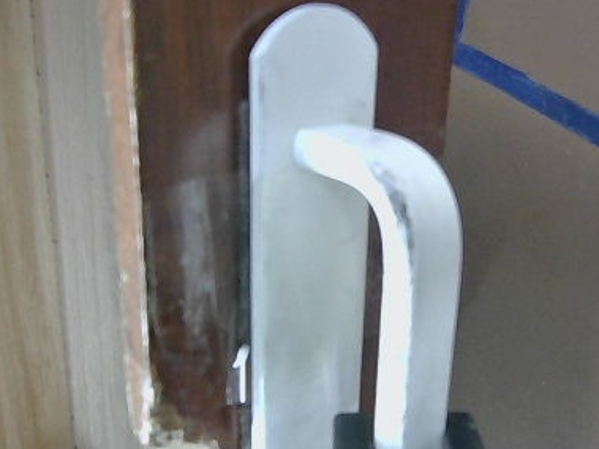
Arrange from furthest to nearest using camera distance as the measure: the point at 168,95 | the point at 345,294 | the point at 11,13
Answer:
the point at 11,13
the point at 345,294
the point at 168,95

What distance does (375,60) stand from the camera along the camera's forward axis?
0.139m

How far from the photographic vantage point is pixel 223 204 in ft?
0.444

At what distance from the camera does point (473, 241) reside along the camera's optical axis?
318 millimetres

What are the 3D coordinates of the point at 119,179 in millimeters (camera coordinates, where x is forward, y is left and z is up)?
(131, 31, 8)

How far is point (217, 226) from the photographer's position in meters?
0.136

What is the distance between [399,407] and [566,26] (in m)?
0.189

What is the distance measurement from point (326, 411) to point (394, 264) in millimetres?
48

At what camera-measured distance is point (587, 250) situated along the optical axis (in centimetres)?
27.2

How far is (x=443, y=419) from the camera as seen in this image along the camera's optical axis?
0.436 feet

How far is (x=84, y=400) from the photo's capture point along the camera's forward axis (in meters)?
0.411

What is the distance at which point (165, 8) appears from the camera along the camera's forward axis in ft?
0.397

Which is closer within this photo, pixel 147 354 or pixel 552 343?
pixel 147 354

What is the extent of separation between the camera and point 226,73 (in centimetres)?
12.9

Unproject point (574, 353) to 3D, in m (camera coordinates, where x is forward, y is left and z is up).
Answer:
(0.285, -0.109, -0.051)

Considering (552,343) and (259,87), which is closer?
(259,87)

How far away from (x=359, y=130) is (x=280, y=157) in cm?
1.5

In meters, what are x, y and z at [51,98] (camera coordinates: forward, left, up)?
(0.361, 0.116, 0.059)

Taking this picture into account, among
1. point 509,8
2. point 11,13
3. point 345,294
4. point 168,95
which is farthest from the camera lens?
point 11,13

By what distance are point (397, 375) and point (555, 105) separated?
181 millimetres

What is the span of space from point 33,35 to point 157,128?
263mm

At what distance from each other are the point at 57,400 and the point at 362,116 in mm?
345
